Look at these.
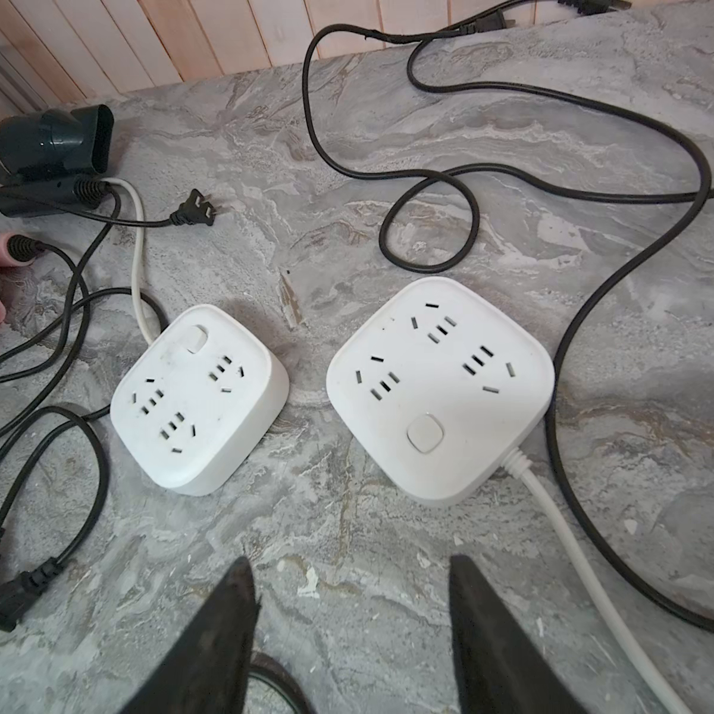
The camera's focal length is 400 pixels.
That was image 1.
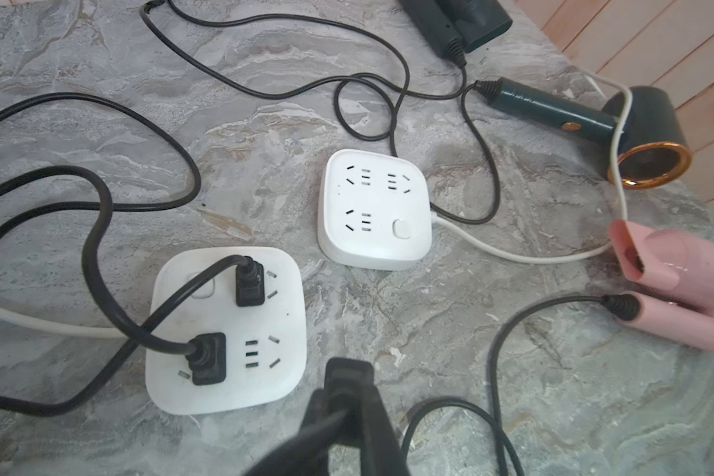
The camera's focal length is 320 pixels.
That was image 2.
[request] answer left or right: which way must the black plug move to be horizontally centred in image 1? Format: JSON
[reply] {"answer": "right"}
